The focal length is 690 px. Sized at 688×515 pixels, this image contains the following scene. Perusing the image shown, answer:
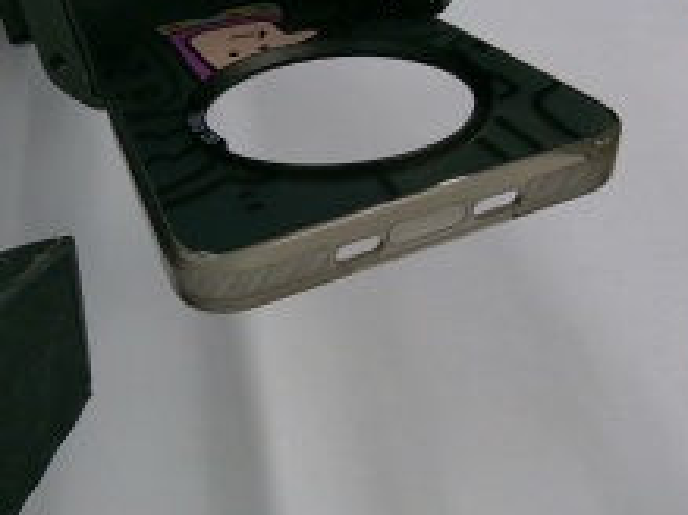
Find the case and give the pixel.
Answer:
(365, 158)

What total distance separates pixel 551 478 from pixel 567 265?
105 mm

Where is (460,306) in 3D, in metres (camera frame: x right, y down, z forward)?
(0.048, 0.020, 0.284)

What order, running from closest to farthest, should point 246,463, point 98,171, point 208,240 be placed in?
point 208,240 < point 246,463 < point 98,171

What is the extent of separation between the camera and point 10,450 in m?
0.073

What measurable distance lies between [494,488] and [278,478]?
0.246 feet

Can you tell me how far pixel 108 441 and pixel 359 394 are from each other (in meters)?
0.086

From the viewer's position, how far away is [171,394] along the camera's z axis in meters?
0.230

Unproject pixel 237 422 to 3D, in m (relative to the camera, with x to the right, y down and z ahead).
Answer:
(-0.035, 0.054, 0.229)

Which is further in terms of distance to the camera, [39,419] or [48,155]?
[48,155]

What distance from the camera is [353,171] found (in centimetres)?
11.1

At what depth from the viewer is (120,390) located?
226 mm

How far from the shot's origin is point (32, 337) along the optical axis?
7.6cm

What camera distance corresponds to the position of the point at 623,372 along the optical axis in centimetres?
28.4

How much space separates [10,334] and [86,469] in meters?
0.153

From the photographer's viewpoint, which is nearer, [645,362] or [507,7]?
[645,362]

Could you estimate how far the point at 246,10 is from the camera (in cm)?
17.2

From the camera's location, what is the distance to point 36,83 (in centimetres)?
30.2
